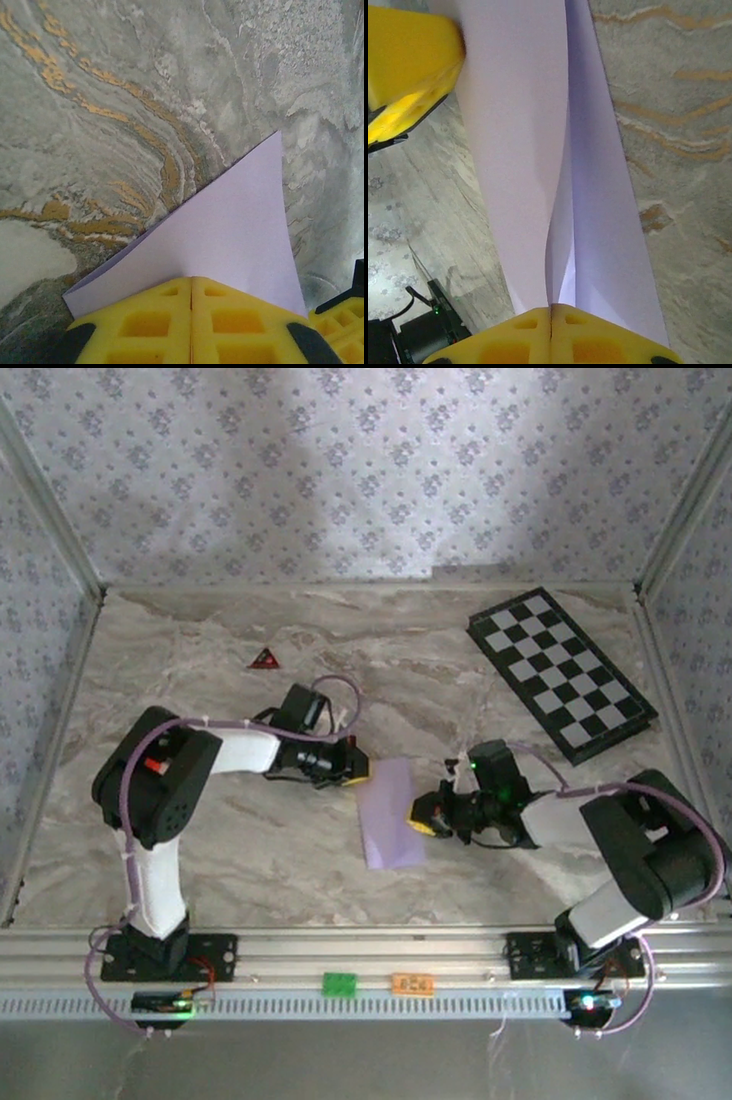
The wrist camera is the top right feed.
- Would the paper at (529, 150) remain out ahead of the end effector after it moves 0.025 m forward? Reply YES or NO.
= YES.
